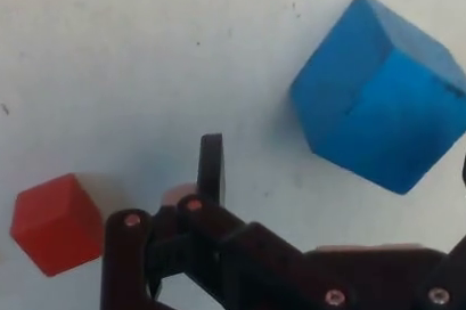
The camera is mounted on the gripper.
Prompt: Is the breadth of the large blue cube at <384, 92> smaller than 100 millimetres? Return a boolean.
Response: True

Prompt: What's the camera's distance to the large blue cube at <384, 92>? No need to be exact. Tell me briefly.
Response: Close to 244 millimetres.

